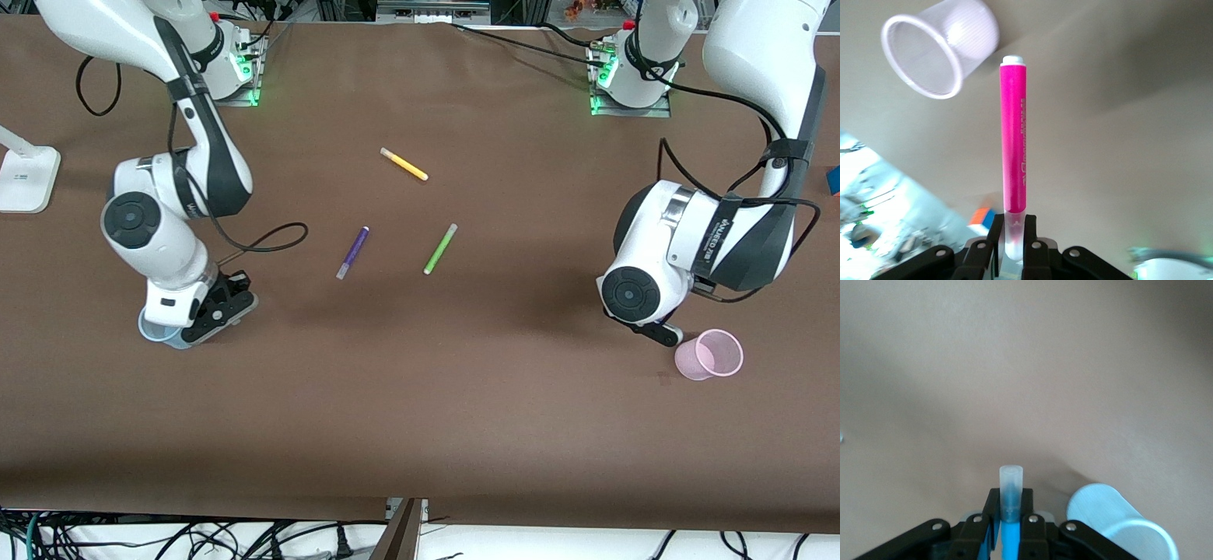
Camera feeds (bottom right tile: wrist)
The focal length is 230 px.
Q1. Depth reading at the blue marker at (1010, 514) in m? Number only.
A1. 0.144

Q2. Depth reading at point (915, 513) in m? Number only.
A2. 0.291

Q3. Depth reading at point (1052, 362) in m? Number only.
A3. 0.283

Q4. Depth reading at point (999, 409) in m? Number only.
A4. 0.285

